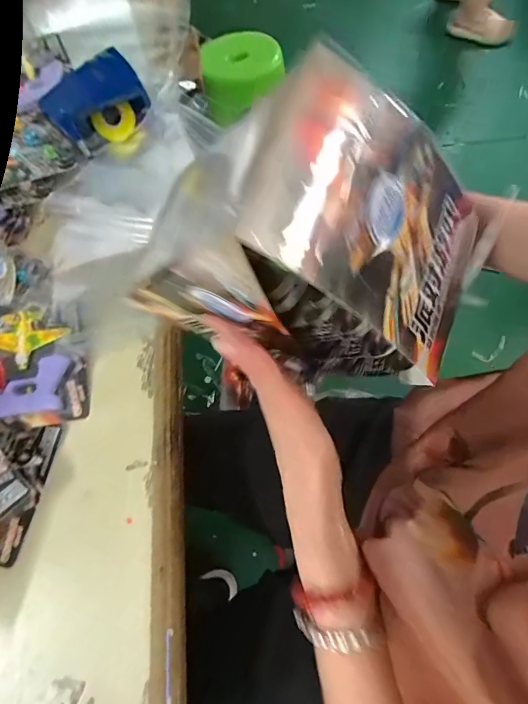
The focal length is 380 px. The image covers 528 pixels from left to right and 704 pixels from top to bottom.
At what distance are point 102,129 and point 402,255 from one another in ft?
1.632

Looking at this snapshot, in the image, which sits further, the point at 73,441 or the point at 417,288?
the point at 73,441

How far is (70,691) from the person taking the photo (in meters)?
0.341

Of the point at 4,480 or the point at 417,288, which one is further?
the point at 4,480

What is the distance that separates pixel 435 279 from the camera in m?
0.277

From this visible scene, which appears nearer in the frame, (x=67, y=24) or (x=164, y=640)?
(x=164, y=640)

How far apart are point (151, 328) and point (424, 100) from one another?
1477 mm

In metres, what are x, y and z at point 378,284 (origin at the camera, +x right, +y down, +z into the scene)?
(0.071, -0.042, 0.236)

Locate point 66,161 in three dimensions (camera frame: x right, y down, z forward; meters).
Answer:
(-0.276, -0.265, 0.530)

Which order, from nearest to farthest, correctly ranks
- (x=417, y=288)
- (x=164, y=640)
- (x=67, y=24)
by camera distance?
1. (x=417, y=288)
2. (x=164, y=640)
3. (x=67, y=24)

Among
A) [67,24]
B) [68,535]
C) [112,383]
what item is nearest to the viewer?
[68,535]

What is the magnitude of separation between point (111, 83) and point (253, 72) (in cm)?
101.0

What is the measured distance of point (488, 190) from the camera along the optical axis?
1.492 meters

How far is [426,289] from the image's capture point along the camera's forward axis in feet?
0.892

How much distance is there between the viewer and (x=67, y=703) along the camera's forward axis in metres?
0.336

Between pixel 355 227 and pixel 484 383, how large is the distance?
7.33 inches

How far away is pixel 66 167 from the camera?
52.9cm

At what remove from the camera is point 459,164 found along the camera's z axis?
140.2 centimetres

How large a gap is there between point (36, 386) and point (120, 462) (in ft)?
0.402

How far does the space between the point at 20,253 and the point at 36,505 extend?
1.006ft

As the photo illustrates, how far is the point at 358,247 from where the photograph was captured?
0.226 metres

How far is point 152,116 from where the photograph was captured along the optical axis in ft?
1.794

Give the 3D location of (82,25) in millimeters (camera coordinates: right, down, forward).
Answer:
(-284, -510, 595)
